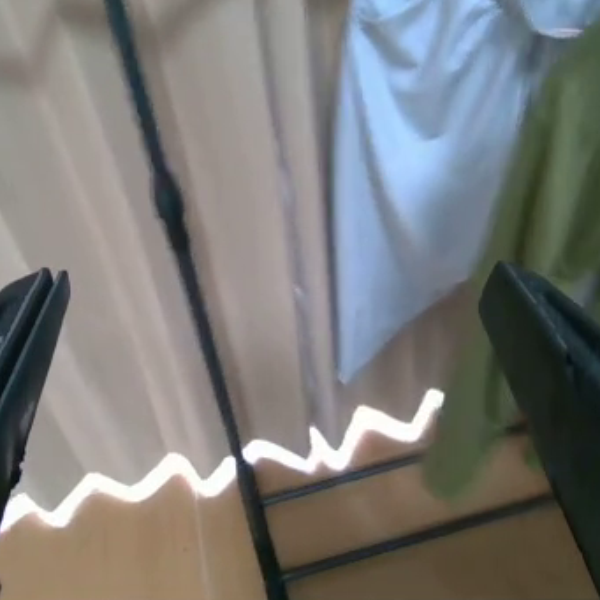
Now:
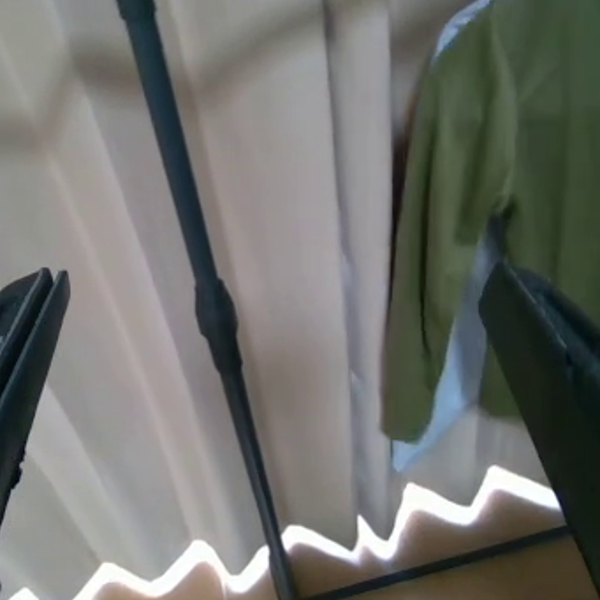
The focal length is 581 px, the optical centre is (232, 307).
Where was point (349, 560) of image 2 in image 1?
[306, 471]
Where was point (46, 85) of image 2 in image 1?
[36, 28]
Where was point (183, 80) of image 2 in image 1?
[148, 25]
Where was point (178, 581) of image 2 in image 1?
[155, 489]
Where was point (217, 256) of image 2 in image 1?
[180, 181]
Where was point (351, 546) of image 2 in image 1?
[306, 455]
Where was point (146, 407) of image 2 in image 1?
[124, 319]
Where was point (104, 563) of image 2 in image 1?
[89, 473]
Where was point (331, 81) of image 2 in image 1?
[262, 26]
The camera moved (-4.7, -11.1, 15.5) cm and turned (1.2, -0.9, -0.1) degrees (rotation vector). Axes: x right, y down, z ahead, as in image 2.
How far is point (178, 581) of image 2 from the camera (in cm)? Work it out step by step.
In image 1: (155, 489)
Lens distortion: small
Without the rotation = (155, 489) rotated by (-1.2, 0.9, 0.1) degrees = (163, 502)
Shift in y = 502 - 581 = -79 px
Pixels from centre = 502 - 307 = 195 px
Depth = (focal length × move down - pixels from centre × move ahead) / shift = (581 × (-11.1) - 195 × 15.5) / (-79) = (-6449.1 - 3022.5) / (-79) = -9471.6 / (-79) = 119.9 cm
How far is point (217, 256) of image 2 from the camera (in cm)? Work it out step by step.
In image 1: (180, 181)
Lens distortion: small
Without the rotation = (180, 181) rotated by (-1.2, 0.9, 0.1) degrees = (190, 194)
Shift in y = 194 - 256 = -62 px
Pixels from centre = 194 - 307 = -113 px
Depth = (focal length × move down - pixels from centre × move ahead) / shift = (581 × (-11.1) - (-113) × 15.5) / (-62) = (-6449.1 - (-1751.5)) / (-62) = -4697.6 / (-62) = 75.8 cm
